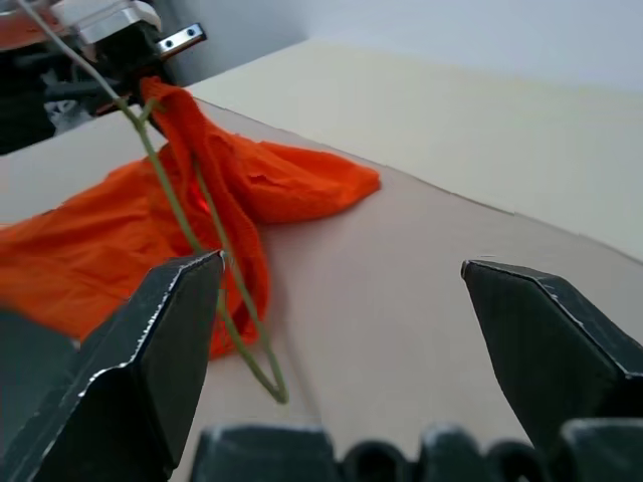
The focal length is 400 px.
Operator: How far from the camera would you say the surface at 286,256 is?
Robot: 0.354m
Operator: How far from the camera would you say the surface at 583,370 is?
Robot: 0.062m
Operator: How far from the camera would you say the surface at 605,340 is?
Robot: 0.061m
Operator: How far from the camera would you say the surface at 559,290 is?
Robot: 0.072m
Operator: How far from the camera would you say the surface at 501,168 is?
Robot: 0.396m
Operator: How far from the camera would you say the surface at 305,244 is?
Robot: 0.363m
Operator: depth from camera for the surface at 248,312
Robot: 0.295m
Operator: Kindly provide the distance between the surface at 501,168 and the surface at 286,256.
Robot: 0.234m
